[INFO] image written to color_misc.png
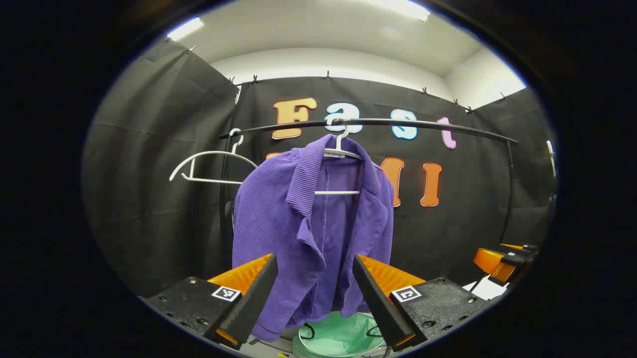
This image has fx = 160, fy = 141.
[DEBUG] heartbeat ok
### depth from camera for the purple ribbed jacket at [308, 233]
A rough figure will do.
24 centimeters

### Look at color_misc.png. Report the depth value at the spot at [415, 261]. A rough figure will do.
74 centimeters

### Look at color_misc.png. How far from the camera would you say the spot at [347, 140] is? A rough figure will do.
35 centimeters

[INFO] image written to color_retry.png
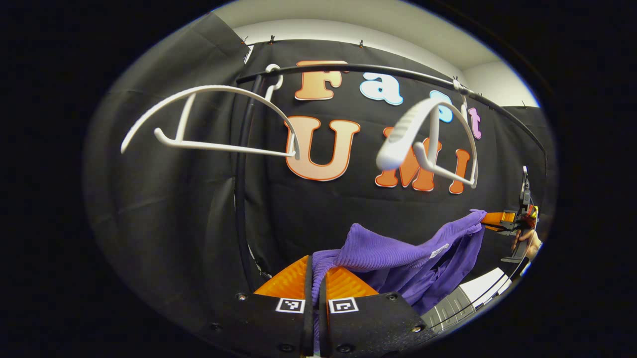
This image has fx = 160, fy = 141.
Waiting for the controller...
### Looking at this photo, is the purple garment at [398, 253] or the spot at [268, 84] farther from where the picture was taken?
the spot at [268, 84]

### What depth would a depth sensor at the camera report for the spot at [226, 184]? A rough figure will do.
64 centimeters

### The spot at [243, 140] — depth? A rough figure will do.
23 centimeters

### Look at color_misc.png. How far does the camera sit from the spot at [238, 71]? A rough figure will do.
94 centimeters

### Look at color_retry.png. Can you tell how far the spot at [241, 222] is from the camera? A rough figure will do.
26 centimeters

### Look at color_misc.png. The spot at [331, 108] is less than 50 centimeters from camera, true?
no

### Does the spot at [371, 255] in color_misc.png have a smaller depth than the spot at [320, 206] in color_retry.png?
yes

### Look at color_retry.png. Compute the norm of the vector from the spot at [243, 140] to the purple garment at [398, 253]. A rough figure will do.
27 centimeters

